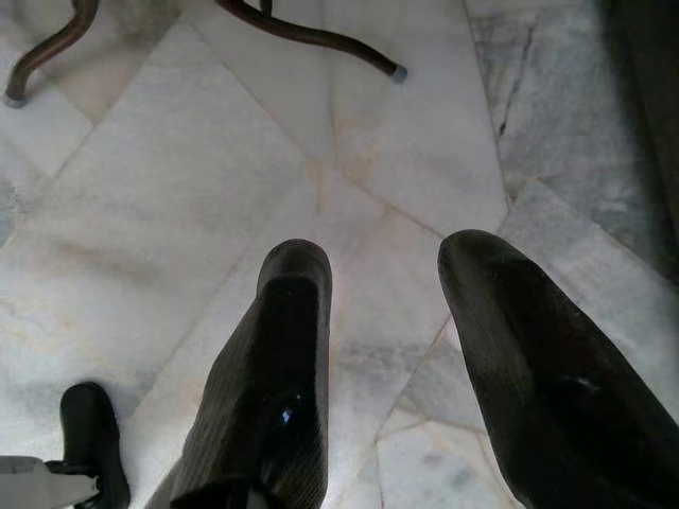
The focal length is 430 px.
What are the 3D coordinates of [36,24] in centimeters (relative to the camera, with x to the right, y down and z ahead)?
(-50.7, -37.4, 70.4)

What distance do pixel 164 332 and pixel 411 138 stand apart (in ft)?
1.598

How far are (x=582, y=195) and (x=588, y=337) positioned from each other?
2.361ft

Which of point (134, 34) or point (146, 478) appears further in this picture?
point (134, 34)

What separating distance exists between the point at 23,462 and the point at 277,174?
0.488 meters

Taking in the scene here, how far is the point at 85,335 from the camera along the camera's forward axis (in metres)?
0.633

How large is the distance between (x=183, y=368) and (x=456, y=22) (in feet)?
2.353

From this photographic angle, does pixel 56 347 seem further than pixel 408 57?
No

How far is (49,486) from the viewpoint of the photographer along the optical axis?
1.622ft

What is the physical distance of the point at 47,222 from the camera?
656mm

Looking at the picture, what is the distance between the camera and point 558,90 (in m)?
0.709

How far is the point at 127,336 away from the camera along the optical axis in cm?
63.3

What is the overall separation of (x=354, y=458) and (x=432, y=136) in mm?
512

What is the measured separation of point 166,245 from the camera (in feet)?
2.148

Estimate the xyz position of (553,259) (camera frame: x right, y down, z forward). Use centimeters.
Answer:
(33.4, 1.5, 66.8)

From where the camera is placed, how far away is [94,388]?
0.611 metres

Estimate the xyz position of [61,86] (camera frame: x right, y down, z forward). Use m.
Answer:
(-0.457, -0.266, 0.687)

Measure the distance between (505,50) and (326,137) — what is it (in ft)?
1.124

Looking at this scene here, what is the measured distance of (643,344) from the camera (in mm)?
654

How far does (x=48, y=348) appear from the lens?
2.066 ft
